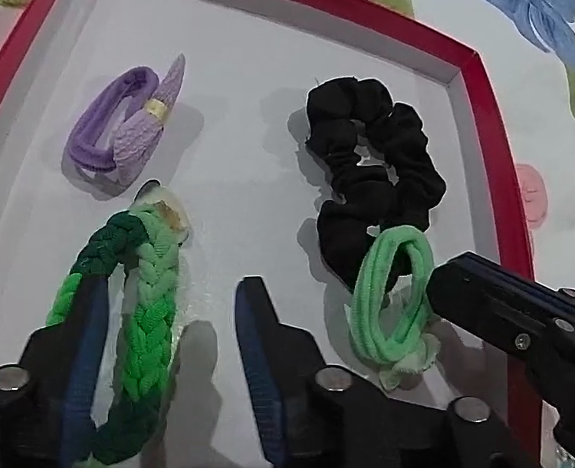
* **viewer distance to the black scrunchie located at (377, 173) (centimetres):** 17.5
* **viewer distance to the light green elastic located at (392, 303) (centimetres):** 16.6
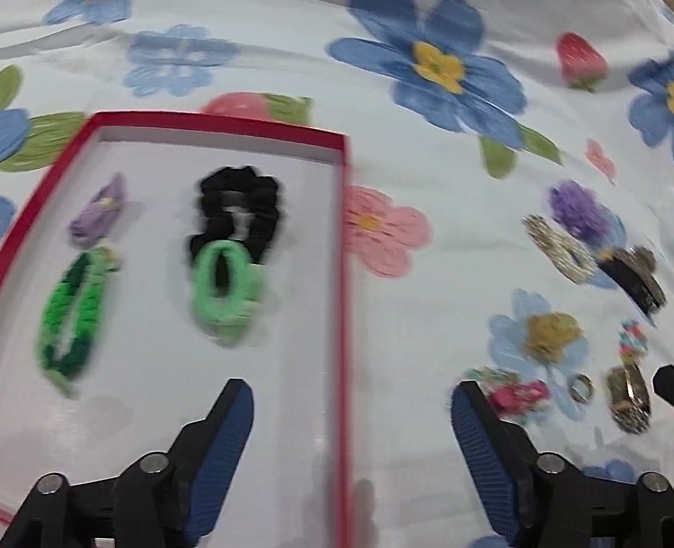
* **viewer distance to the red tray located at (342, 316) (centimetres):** 19.9
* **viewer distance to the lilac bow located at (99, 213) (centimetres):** 20.7
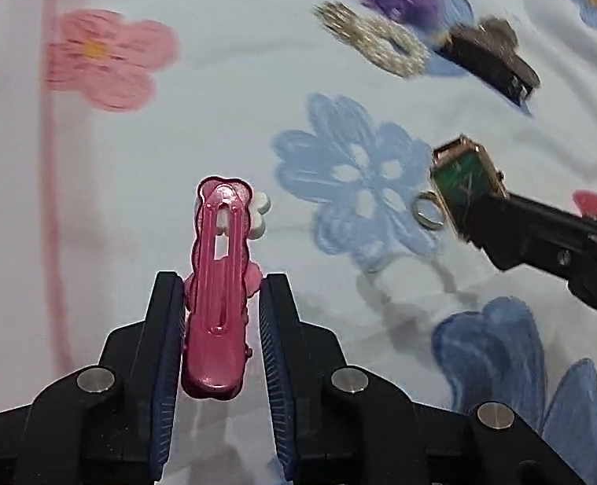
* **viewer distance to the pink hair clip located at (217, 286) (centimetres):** 12.2
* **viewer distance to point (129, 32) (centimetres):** 24.5
